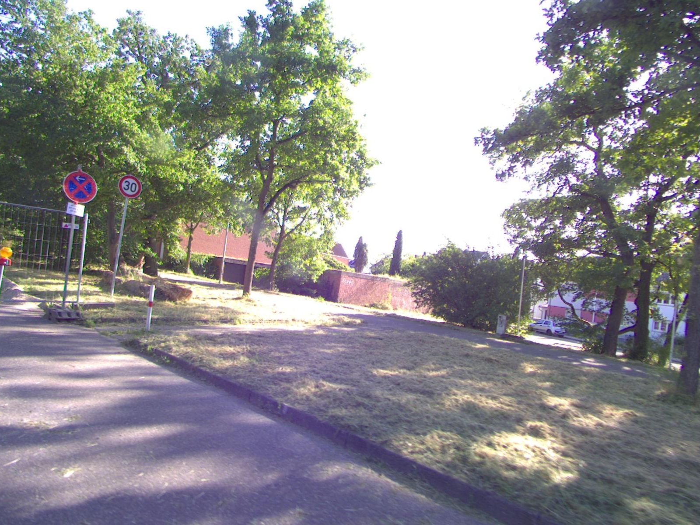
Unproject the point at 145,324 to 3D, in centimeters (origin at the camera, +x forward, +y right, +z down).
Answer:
(917, -436, 128)

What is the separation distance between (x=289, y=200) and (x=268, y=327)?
51.4 feet

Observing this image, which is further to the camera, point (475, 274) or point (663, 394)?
point (475, 274)

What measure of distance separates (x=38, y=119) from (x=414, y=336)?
46.5ft

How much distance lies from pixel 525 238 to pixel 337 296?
483 inches

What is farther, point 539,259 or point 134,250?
point 539,259

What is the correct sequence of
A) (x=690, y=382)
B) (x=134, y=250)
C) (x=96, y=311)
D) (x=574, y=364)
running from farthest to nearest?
(x=134, y=250) > (x=574, y=364) > (x=96, y=311) > (x=690, y=382)

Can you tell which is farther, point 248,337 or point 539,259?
point 539,259

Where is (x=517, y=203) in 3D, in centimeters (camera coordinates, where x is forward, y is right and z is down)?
(2392, 927, -310)

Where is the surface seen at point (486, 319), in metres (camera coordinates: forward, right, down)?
(18.64, 5.93, 2.37)

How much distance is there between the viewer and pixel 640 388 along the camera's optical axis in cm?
871

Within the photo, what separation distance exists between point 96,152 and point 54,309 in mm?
9391

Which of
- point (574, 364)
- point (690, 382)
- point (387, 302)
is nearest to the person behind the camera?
point (690, 382)

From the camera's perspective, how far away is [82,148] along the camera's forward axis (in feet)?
53.2

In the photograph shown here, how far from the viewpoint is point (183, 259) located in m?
38.7

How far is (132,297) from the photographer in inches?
491

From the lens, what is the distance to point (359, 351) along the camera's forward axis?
8449mm

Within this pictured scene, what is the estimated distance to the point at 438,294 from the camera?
65.8ft

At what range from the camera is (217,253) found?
44.3 m

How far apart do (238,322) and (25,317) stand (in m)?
4.37

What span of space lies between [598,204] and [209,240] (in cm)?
3478

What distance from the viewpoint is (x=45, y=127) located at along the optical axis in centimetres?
1439

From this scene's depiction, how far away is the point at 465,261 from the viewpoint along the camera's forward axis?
19884mm
